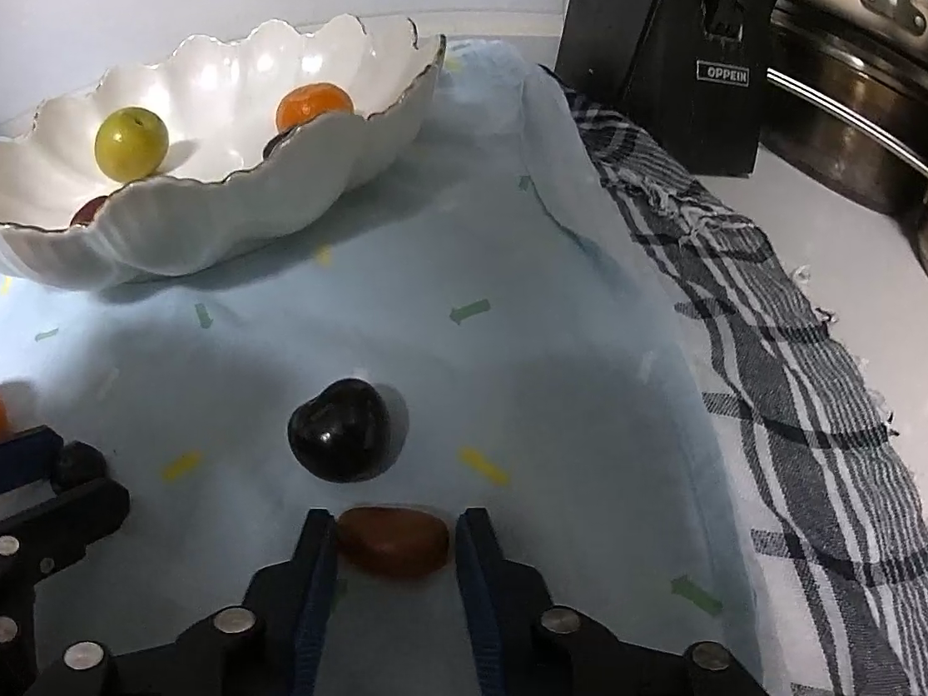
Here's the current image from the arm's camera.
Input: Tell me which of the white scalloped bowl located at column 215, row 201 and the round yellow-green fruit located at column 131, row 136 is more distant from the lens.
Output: the round yellow-green fruit
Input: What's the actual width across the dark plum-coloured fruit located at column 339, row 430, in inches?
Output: about 1.1 inches
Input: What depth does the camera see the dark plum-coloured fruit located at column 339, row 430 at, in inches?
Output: about 5.2 inches
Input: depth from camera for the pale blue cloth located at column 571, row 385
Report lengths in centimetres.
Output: about 14.9 centimetres
